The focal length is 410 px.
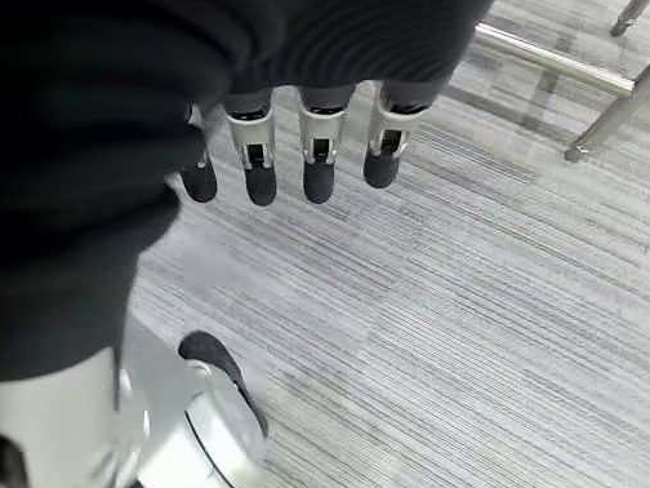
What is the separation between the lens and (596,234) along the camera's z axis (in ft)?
2.358

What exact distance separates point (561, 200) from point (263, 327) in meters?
0.553

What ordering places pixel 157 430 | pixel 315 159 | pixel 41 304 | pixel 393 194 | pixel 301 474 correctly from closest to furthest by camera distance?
pixel 41 304, pixel 315 159, pixel 157 430, pixel 301 474, pixel 393 194

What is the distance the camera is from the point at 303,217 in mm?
672

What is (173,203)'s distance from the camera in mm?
77

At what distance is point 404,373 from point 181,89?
23.74 inches

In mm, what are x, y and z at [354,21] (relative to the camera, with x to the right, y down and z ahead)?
(5, -41, 75)

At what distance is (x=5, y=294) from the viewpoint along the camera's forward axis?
61mm

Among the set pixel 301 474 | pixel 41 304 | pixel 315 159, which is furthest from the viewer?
pixel 301 474

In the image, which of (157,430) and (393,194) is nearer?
(157,430)

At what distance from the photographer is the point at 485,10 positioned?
7.8cm

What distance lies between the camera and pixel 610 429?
0.611m

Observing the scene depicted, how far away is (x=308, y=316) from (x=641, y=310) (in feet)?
1.714

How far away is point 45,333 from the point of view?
70mm

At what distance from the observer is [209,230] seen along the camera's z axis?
644mm

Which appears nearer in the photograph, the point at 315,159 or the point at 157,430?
the point at 315,159

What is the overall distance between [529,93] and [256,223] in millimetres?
593

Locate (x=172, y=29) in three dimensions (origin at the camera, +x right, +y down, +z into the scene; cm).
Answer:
(-2.2, -3.1, 5.7)

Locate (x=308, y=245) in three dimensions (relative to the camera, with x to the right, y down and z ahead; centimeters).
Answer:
(-2.7, 0.3, 65.6)

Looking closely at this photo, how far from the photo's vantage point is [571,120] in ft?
2.642

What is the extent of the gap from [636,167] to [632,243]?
0.157 metres

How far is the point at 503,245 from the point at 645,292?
229 millimetres
